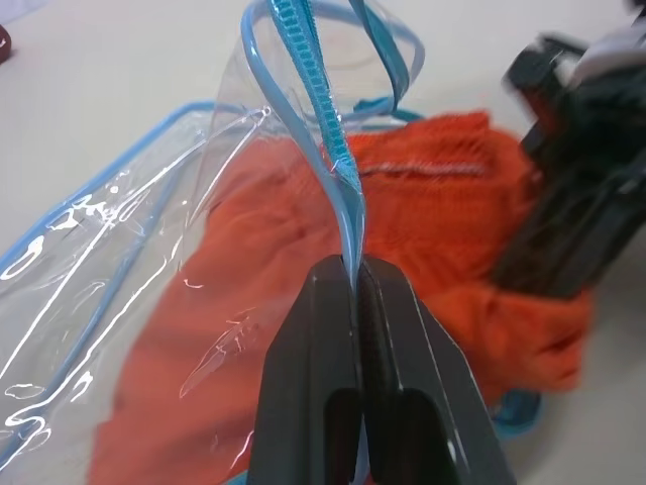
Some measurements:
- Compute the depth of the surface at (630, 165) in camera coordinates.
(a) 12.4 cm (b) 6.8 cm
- (a) 12.4 cm
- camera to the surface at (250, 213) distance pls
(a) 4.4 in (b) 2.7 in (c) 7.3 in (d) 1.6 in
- (c) 7.3 in
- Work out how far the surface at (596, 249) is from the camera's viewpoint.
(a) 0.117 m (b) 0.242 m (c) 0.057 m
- (a) 0.117 m
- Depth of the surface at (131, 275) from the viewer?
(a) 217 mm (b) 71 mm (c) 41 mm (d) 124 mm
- (a) 217 mm
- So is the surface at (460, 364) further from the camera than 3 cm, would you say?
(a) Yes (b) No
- (a) Yes
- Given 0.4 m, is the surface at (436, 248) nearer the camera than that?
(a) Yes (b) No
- (a) Yes
